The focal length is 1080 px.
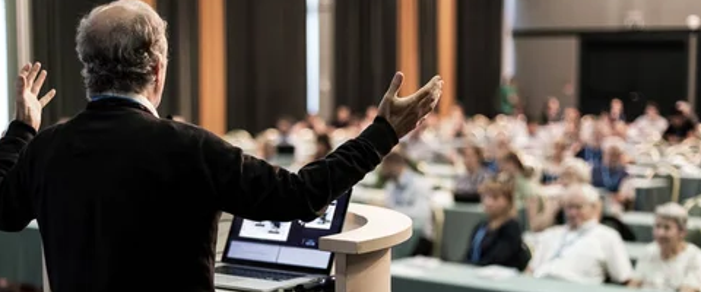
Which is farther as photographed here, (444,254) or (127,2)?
(444,254)

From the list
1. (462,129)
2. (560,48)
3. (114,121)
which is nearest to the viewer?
(114,121)

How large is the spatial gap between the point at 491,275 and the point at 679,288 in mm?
892

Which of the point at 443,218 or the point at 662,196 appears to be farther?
the point at 662,196

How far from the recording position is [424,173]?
9551mm

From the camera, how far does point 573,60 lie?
20442 millimetres

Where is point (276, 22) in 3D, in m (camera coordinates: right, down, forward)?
(-0.51, -0.85, 7.42)

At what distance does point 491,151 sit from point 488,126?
22.3ft

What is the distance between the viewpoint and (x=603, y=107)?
1993 centimetres

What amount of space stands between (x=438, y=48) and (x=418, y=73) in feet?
5.22

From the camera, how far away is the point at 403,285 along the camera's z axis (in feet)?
15.4

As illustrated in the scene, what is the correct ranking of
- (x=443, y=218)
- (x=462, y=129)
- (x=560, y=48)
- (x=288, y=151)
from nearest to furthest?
1. (x=443, y=218)
2. (x=288, y=151)
3. (x=462, y=129)
4. (x=560, y=48)

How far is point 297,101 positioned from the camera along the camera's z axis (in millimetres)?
13678

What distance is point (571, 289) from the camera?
4.28 metres

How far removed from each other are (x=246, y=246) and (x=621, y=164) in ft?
24.0

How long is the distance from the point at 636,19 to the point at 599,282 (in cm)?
1531

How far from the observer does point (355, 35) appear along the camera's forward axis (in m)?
14.1

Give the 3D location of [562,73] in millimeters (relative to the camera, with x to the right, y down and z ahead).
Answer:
(4044, -1376, 20580)

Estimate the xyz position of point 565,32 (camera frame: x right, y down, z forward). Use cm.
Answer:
(409, -215, 2054)

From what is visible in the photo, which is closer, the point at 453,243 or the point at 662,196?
the point at 453,243

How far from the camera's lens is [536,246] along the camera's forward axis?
5614mm

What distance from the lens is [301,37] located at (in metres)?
6.84

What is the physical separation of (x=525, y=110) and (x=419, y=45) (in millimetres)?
4103
